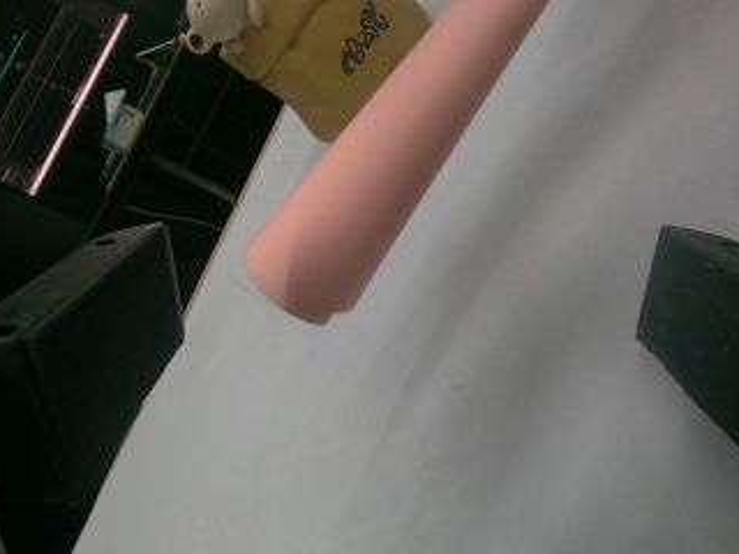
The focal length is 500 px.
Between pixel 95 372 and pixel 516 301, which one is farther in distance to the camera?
pixel 516 301

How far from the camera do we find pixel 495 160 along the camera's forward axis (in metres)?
0.17

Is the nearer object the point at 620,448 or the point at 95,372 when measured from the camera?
the point at 95,372

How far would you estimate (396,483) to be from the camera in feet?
0.47

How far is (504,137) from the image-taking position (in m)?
0.17

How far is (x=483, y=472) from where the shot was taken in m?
0.12

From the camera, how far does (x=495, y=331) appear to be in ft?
0.45

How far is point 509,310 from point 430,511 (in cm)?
5.7

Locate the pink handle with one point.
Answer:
(359, 208)

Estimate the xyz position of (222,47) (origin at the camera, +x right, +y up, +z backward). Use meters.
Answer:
(-0.066, 0.103, -0.225)

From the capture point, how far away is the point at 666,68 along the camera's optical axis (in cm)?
12.6

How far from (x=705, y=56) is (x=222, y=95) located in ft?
5.58

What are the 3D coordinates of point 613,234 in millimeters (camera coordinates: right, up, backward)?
(59, 10, -119)

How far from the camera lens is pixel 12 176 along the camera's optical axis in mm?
1359

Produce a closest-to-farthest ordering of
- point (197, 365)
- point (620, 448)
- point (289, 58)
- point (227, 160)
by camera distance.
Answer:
point (620, 448) < point (289, 58) < point (197, 365) < point (227, 160)

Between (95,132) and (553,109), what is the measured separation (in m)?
1.57

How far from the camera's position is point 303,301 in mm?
113

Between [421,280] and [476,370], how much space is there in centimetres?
4.5
